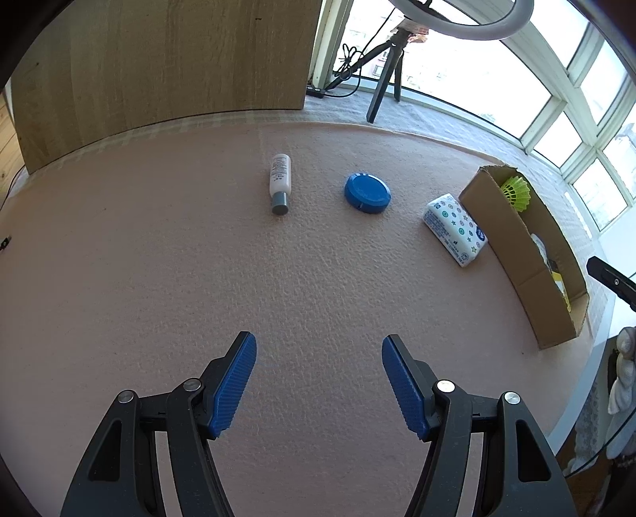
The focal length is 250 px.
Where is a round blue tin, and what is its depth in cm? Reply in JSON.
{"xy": [367, 193], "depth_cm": 23.9}
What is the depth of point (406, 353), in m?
0.09
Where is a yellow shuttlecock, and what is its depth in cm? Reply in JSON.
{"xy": [516, 192], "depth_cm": 28.6}
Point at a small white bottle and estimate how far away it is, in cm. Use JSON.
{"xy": [279, 184], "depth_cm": 21.4}
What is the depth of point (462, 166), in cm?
35.7
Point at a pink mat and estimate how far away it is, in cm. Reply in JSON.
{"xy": [159, 259], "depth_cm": 17.6}
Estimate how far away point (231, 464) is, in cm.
12.1
